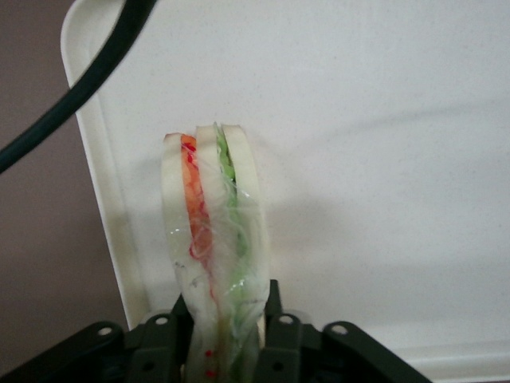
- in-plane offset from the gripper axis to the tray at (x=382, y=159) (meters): right 0.087, then up 0.069
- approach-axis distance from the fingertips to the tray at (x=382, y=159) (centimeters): 3.2
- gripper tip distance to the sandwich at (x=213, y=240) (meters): 0.049
